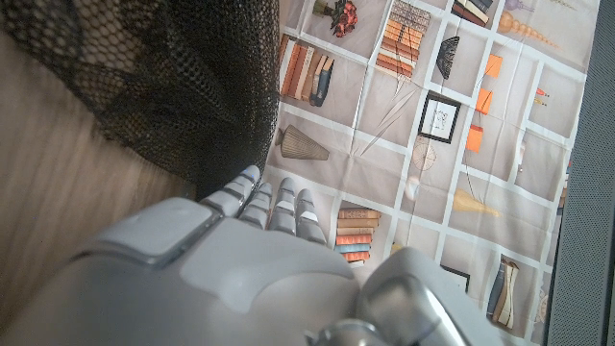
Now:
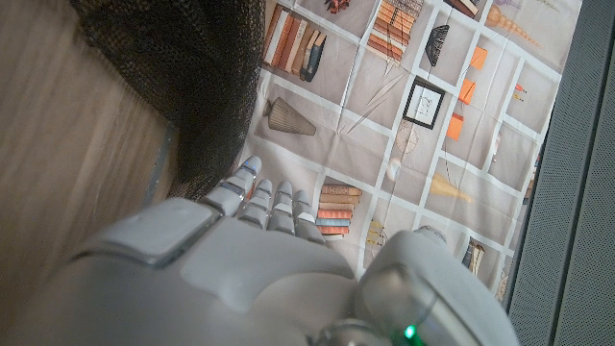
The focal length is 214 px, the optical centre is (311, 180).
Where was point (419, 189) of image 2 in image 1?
[441, 207]
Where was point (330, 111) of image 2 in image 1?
[342, 133]
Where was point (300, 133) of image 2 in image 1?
[313, 158]
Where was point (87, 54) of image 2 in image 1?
[105, 144]
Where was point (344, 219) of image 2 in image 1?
[364, 244]
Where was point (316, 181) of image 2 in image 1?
[332, 206]
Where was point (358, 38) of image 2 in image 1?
[366, 59]
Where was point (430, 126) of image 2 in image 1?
[448, 140]
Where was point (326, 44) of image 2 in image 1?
[334, 68]
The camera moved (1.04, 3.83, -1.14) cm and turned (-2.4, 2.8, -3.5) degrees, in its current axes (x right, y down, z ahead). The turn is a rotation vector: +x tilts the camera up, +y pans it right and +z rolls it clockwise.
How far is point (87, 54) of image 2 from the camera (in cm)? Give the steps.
In image 1: (105, 144)
Lens distortion: small, but non-square pixels can throw off triangulation
Depth by eye ≈ 12.9 cm
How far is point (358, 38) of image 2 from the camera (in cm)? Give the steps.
In image 1: (366, 59)
Lens distortion: small, but non-square pixels can throw off triangulation
Depth by eye ≈ 55.3 cm
